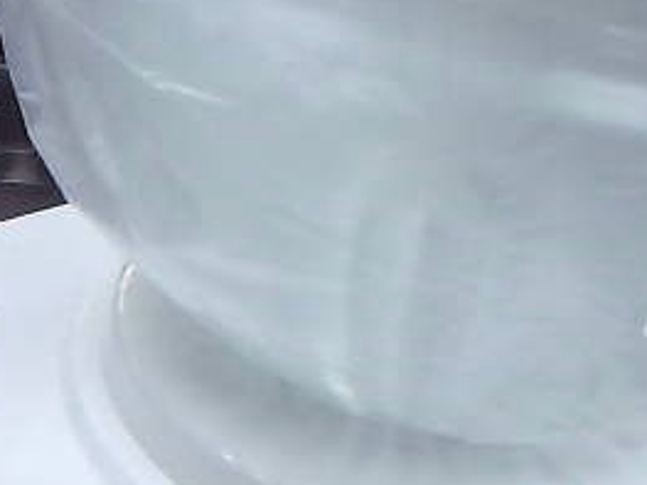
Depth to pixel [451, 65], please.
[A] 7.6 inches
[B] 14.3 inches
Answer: A
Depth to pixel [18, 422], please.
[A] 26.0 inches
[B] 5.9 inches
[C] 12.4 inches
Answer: C
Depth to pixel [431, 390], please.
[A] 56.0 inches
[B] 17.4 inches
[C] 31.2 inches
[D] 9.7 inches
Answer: D
